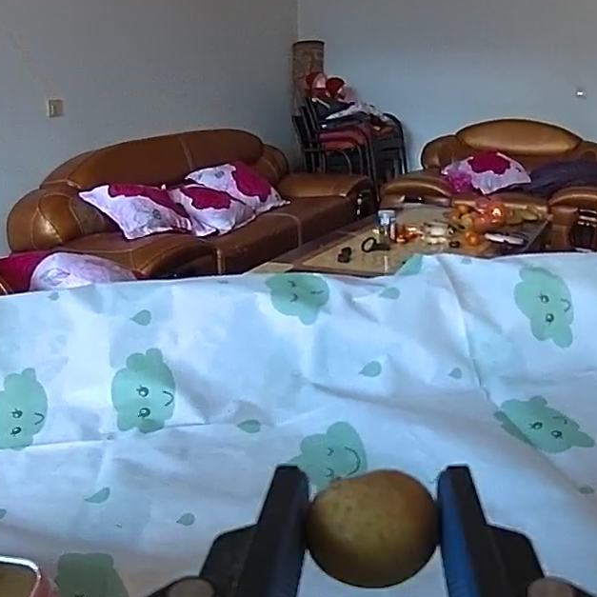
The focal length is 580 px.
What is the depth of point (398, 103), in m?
4.28
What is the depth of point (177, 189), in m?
2.63
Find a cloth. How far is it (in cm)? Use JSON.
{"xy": [549, 370], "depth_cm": 38.9}
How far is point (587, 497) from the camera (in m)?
0.26
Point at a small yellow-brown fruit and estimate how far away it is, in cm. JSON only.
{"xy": [369, 529], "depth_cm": 10.3}
